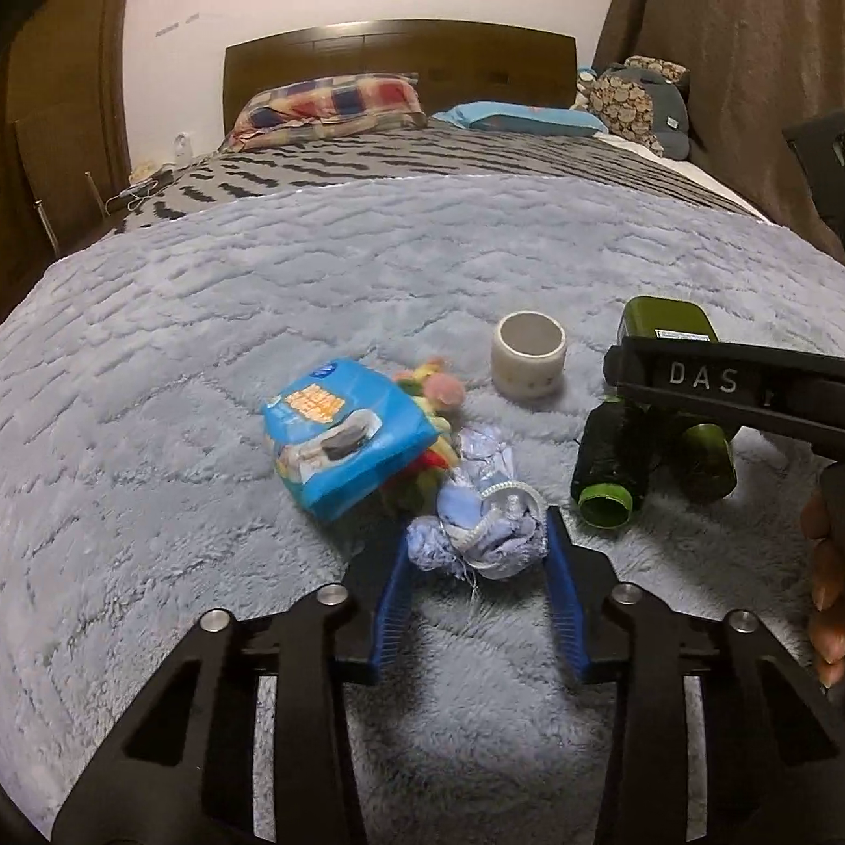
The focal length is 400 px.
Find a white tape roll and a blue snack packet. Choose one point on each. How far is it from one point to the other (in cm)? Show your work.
White tape roll: at (528, 353), depth ≈ 17.0 cm
Blue snack packet: at (344, 437), depth ≈ 10.3 cm
Difference across the image ≈ 6.6 cm
Depth difference = 17.0 - 10.3 = 6.7 cm
Total distance = √(difference across the image² + depth difference²) = √(6.6² + 6.7²) = 9.4 cm
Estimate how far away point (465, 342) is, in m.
0.205
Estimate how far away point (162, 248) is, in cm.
29.6
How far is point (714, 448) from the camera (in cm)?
13.4
